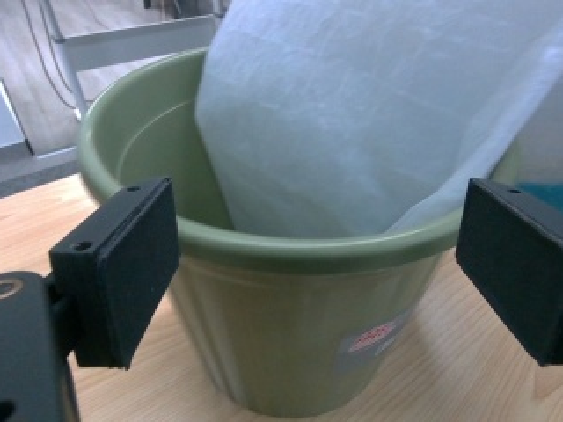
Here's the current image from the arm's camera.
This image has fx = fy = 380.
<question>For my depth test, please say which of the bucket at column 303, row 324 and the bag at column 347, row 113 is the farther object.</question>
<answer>That's the bag.</answer>
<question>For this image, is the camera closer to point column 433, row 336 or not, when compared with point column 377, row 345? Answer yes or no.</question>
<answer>No</answer>
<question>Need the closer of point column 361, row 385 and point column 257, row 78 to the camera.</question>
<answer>That's point column 257, row 78.</answer>
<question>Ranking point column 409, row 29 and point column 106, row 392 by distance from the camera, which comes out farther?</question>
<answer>Point column 106, row 392.</answer>
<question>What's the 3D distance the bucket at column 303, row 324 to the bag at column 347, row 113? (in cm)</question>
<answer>Close to 11.1 centimetres.</answer>
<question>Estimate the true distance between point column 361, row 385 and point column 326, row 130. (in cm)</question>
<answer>Somewhere around 18.1 centimetres.</answer>
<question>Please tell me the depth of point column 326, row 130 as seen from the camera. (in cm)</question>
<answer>Roughly 20.6 centimetres from the viewpoint.</answer>
